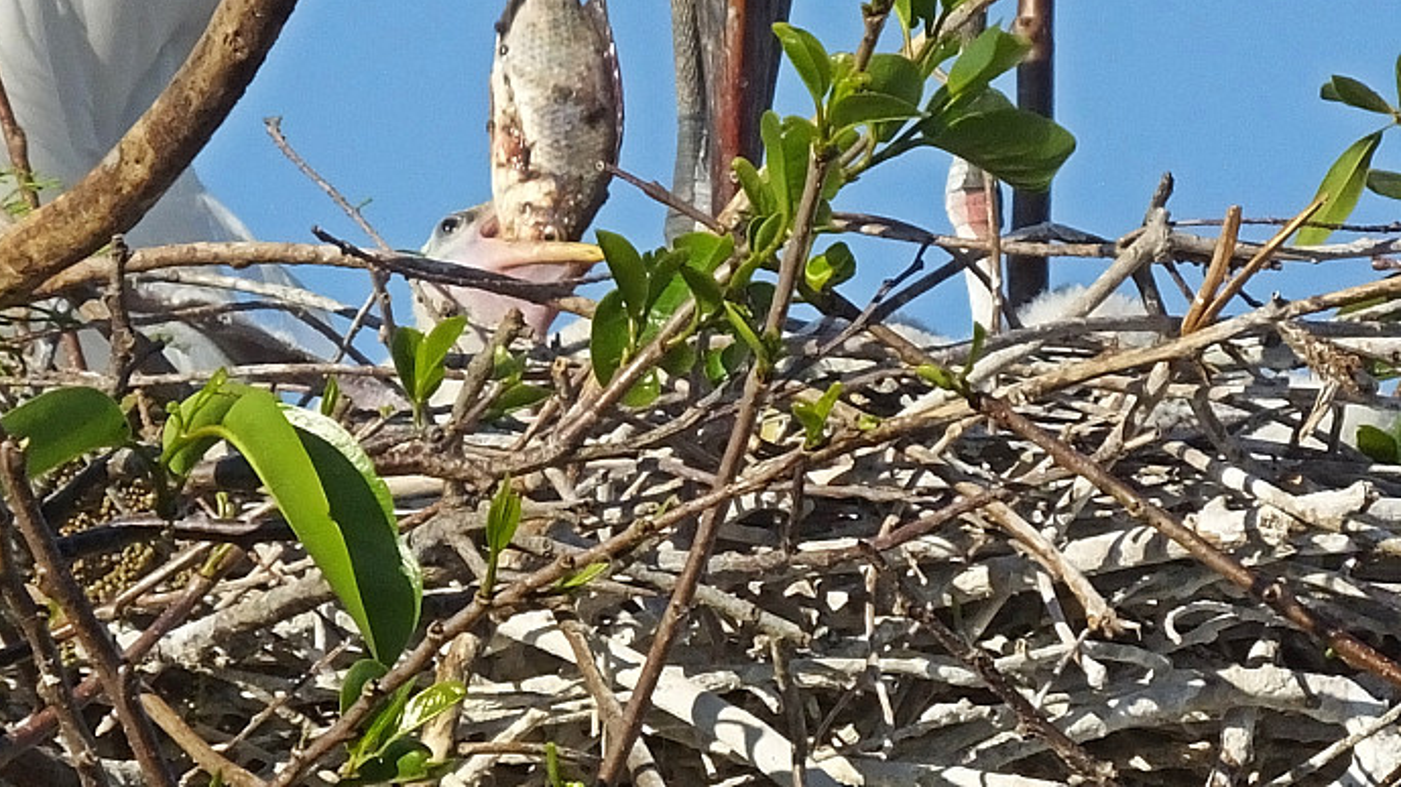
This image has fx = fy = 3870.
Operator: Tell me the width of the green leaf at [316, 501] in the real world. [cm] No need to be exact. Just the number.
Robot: 4
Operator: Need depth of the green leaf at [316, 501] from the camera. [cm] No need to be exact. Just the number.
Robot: 149
